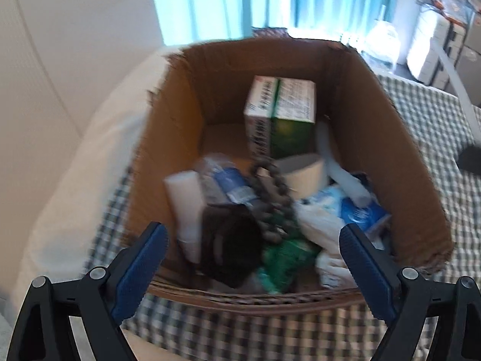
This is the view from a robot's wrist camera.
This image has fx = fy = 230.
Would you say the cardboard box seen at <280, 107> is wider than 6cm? Yep
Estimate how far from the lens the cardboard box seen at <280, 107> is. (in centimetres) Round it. Roughly 26cm.
